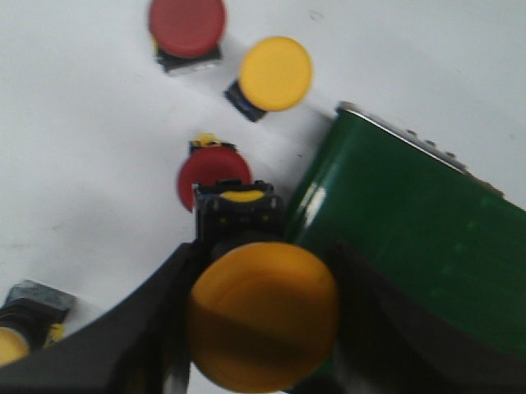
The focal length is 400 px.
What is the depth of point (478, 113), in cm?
30.8
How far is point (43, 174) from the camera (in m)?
0.261
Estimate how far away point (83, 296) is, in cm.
27.2
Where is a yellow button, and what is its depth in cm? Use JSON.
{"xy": [276, 67], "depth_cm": 20.5}
